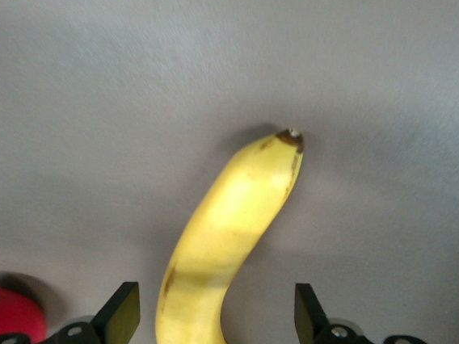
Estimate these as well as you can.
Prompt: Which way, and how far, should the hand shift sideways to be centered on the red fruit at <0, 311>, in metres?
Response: Left: 0.133 metres

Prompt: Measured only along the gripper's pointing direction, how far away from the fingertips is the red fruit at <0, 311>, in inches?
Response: 0.9 inches

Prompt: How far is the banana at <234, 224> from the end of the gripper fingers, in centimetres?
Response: 4.6 centimetres

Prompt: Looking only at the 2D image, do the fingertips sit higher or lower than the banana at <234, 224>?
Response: Lower

